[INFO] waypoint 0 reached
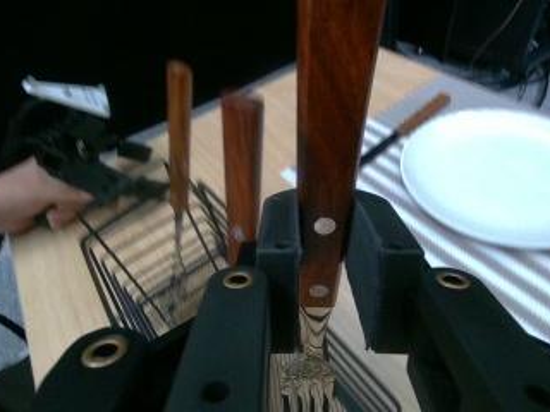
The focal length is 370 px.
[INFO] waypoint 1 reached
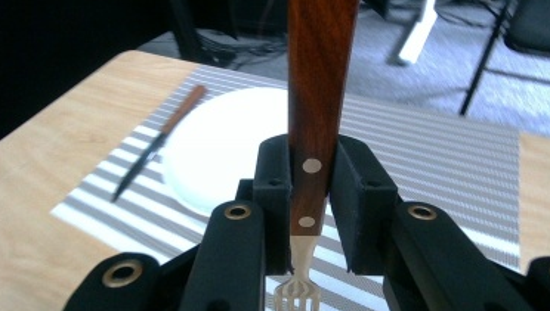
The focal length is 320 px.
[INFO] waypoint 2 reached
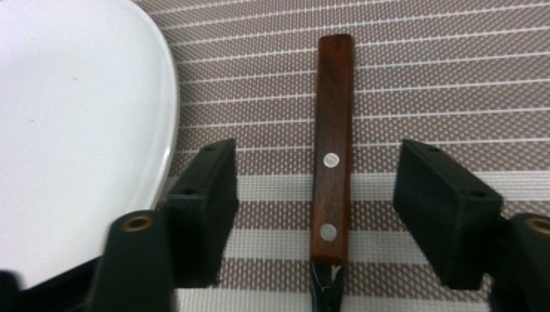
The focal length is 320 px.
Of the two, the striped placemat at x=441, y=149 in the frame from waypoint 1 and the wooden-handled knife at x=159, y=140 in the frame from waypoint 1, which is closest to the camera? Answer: striped placemat
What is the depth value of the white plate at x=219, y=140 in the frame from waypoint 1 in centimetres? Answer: 40.0
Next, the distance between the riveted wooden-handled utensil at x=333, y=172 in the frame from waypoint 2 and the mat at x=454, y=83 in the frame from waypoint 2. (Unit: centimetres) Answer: 6.3
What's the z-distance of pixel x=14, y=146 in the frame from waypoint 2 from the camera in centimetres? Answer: 17.0
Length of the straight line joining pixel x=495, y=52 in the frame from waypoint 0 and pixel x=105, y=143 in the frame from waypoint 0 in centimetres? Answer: 159.5
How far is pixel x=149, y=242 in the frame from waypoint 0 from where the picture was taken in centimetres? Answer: 40.2
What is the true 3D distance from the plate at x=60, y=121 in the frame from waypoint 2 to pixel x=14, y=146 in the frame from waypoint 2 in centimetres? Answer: 2.8
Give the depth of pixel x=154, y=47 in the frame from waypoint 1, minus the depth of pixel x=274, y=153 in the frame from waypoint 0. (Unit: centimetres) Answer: 117.7
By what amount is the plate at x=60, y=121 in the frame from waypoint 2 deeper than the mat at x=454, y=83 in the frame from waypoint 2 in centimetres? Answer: 3.9
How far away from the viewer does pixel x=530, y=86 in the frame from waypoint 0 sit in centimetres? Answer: 153.4
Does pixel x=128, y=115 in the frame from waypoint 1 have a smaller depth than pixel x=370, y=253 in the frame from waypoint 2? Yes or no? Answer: no
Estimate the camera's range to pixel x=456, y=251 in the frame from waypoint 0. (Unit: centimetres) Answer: 33.0
